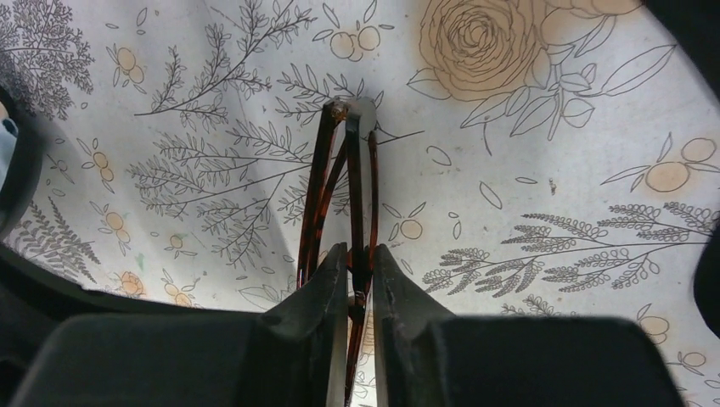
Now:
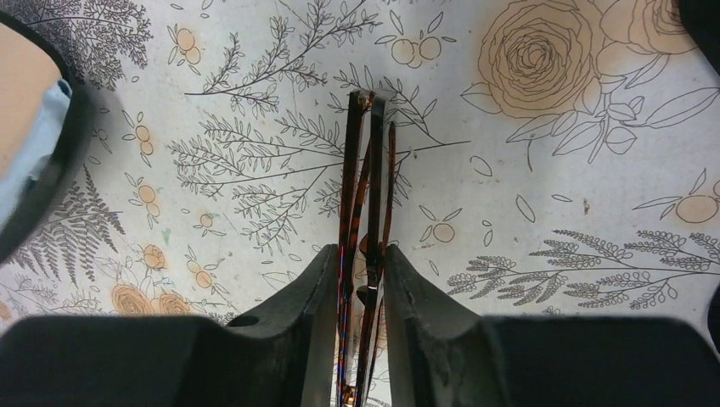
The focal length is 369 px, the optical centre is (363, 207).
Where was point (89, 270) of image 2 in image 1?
hidden
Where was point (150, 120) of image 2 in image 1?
[106, 146]
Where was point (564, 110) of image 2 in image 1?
[515, 87]
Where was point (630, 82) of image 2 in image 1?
[579, 50]
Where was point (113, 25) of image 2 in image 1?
[53, 52]
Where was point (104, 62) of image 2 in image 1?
[51, 91]
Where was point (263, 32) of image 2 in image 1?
[201, 42]
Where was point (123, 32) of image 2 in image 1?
[64, 59]
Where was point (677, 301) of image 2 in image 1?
[661, 276]
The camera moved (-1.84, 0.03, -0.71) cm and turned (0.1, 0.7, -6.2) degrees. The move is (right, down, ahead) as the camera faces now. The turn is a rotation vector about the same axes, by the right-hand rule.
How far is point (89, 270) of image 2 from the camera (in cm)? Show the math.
Match in image 1: hidden, so can't triangulate
Estimated depth ≈ 26.2 cm
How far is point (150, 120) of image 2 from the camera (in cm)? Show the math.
Match in image 1: (106, 146)
Lens distortion: small
With the camera's turn undone = (106, 146) rotated by (-0.1, -0.7, 6.2) degrees = (108, 118)
Disparity in x = 108 - 150 = -42 px
Pixels from centre = 108 - 363 = -255 px
Depth = (focal length * move right - pixels from centre * move ahead) / disparity = (369 * (-1.84) - (-255) * (-0.71)) / (-42) = (-678.96 - 181.05) / (-42) = -860.01 / (-42) = 20.5 cm
